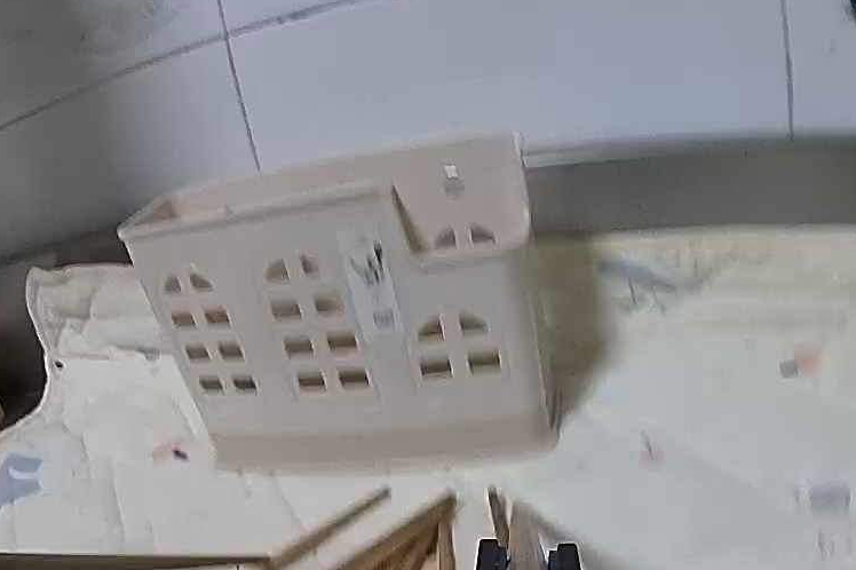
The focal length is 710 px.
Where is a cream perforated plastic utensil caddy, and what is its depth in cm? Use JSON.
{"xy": [338, 308], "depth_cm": 30.1}
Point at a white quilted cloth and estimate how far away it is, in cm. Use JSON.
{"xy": [821, 464], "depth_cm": 30.0}
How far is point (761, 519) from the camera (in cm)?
27.9
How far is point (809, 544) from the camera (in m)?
0.26
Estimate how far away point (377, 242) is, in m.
0.28
